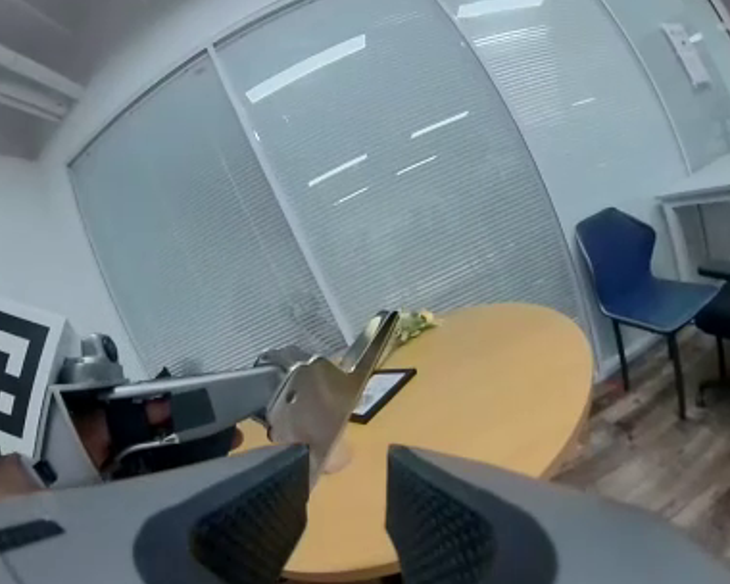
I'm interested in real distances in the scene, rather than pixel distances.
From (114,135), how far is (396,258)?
163.5 centimetres

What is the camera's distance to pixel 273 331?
1269 millimetres

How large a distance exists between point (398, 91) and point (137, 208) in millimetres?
1365

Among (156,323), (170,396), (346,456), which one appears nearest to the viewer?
(170,396)

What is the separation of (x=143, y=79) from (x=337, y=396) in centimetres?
191.3

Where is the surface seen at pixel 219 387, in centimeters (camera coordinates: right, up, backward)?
(-7.7, -5.0, -13.8)

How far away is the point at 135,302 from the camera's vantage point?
1.255m

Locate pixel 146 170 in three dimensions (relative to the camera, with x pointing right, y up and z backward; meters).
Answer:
(-1.077, 0.624, -1.168)

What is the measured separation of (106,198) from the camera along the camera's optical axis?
1.182m

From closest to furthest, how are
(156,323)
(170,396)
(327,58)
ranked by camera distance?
(170,396), (327,58), (156,323)

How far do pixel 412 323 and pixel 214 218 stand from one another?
3.222 feet

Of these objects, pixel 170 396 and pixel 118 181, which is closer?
pixel 170 396

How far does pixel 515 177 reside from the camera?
1.140 m

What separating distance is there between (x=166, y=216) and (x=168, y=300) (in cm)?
41.8

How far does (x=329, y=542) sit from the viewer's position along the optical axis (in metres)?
0.298

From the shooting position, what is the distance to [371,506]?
341mm

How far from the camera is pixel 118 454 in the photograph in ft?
0.332

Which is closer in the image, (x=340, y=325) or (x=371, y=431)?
(x=371, y=431)

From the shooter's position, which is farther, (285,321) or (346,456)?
(285,321)

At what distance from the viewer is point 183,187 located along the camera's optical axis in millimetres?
1182

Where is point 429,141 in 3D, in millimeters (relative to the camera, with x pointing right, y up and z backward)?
(274, 631, -1136)

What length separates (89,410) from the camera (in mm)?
96

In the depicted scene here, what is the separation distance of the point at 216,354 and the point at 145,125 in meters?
1.242
